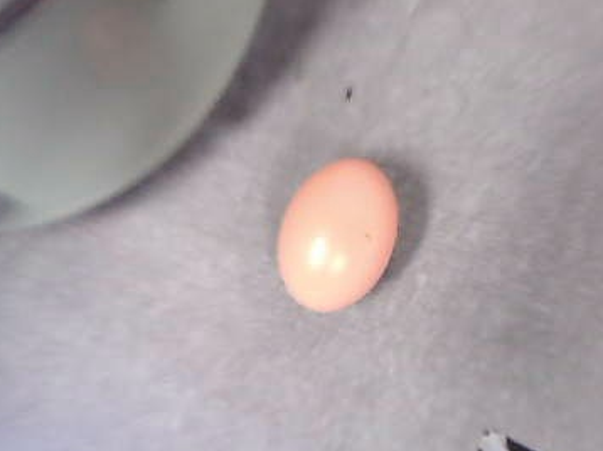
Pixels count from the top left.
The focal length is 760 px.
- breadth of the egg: 4.2 cm
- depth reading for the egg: 27.4 cm
